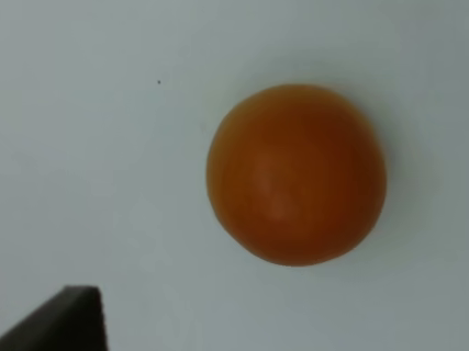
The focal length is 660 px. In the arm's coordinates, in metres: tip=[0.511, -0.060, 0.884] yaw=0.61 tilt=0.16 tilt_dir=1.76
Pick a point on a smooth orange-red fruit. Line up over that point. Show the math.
Smooth orange-red fruit: at (297, 173)
Spot straight below the gripper: (294, 160)
Error right in the picture: about 0.001 m
Error up in the picture: about -0.004 m
Picture right, in the arm's axes = (cos(yaw), sin(yaw)) = (cos(0.61), sin(0.61)) = (0.820, 0.573)
Picture up, in the arm's axes = (-sin(yaw), cos(yaw)) = (-0.573, 0.820)
Move = error right * picture right + error up * picture up = 0.001 * (0.820, 0.573) + (-0.004) * (-0.573, 0.820) = (0.003, -0.003) m
Target = tip + move = (0.511, -0.060) + (0.003, -0.003) = (0.514, -0.063) m
Length of the move = sqrt(0.003^2 + (-0.003)^2) = 0.004 m
Lined up to begin with (within 0.02 m)? 0.004 < 0.02, so yes
